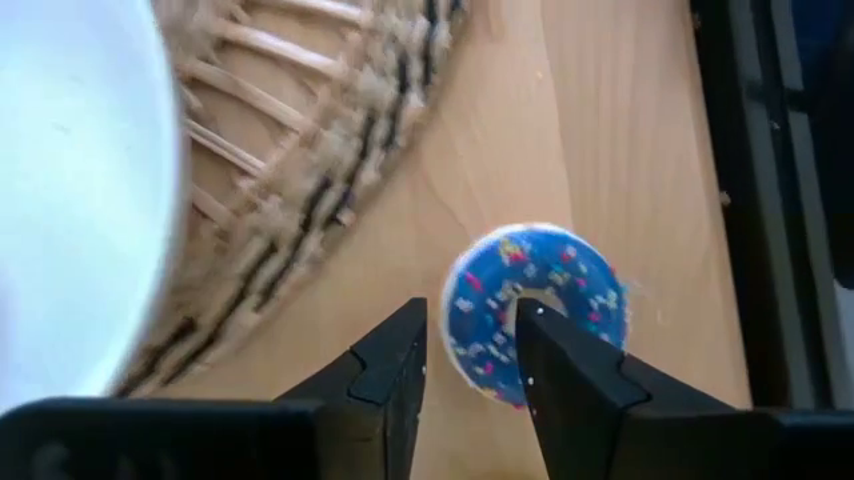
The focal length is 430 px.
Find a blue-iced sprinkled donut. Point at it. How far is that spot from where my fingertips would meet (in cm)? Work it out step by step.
Where the fingertips would meet: at (470, 320), depth ≈ 11.0 cm
Blue-iced sprinkled donut: at (554, 300), depth ≈ 10.6 cm
Ahead = object depth − fingertip depth = 10.6 − 11.0 = -0.4 cm
Right of the fingertips ≈ 2.0 cm
Down from the fingertips ≈ -0.5 cm
Straight-line distance = √(ahead² + right² + down²) = √((-0.4)² + 2.0² + (-0.5)²) = 2.1 cm
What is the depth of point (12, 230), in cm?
11.3
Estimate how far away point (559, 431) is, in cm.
7.8
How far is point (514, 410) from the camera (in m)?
0.126
